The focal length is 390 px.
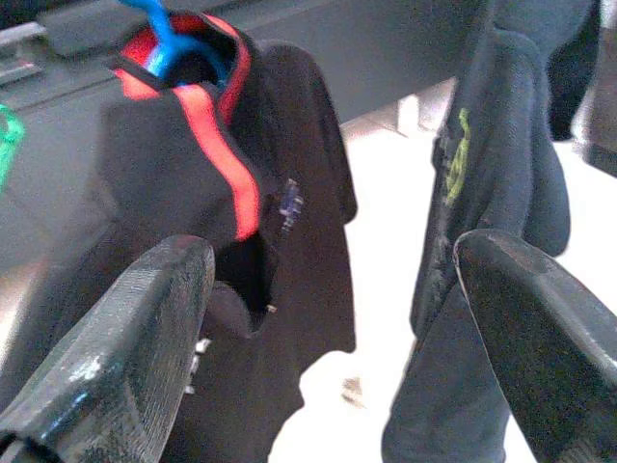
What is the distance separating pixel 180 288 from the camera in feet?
0.26

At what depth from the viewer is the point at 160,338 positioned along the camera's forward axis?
0.07 meters

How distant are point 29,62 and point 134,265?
0.94 m

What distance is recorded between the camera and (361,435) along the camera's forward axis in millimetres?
770

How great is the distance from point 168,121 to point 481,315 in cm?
15.8

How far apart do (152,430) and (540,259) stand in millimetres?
79

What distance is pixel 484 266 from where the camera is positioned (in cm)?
8.7

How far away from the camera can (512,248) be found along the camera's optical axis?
3.28 inches

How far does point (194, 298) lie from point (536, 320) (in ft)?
0.23

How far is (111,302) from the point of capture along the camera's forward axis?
6.6 centimetres

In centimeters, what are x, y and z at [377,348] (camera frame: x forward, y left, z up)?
(86.1, -14.6, -26.0)

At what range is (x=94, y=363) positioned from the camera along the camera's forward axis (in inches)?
2.23

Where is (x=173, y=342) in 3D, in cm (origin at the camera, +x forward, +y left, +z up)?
(7.4, 2.6, -2.1)

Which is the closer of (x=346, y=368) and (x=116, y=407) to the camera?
(x=116, y=407)

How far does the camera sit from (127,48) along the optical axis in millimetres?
206

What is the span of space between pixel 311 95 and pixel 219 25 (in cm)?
17.8

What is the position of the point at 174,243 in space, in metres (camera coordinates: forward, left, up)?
(0.091, 0.032, -0.003)

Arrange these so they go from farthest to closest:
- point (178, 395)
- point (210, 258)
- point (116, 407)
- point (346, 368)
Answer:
point (346, 368), point (210, 258), point (178, 395), point (116, 407)

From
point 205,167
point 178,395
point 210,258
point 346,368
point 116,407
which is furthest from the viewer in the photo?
point 346,368

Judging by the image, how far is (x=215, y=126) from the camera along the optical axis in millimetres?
187

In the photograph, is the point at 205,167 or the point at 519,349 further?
the point at 205,167

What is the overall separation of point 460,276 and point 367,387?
0.79m

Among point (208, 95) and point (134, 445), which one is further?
point (208, 95)
